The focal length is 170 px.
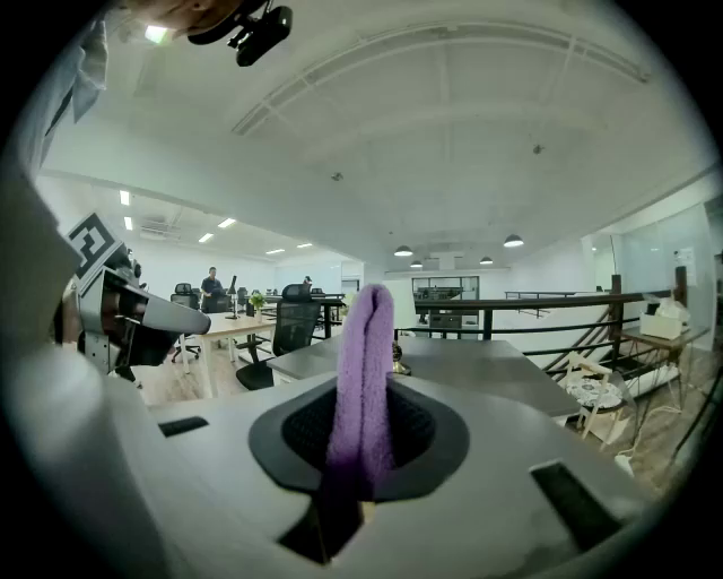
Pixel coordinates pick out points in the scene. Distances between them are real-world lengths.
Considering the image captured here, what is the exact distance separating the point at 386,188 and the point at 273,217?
2418 millimetres

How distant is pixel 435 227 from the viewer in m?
4.966

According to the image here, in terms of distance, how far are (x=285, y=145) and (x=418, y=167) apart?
8.039 feet

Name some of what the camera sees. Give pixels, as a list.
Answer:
- cloth (362, 385)

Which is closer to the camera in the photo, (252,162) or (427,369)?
(427,369)

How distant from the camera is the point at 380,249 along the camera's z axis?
633.7 centimetres

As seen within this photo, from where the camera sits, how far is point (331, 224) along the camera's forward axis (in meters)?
3.846

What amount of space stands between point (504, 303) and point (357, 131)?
2.972m

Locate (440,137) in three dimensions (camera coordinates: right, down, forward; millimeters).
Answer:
(1249, -2430, 2119)

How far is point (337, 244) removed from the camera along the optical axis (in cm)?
425.9

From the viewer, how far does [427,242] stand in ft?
19.597

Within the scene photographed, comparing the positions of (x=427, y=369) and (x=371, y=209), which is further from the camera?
(x=371, y=209)

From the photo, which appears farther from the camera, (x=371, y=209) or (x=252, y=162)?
(x=371, y=209)

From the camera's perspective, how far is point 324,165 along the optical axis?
9.118ft

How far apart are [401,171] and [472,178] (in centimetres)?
154.3

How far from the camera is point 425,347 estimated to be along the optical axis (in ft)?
3.134

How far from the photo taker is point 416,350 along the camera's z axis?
92.1 cm

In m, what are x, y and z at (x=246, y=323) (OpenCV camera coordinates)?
(-1.183, 0.384, 1.512)
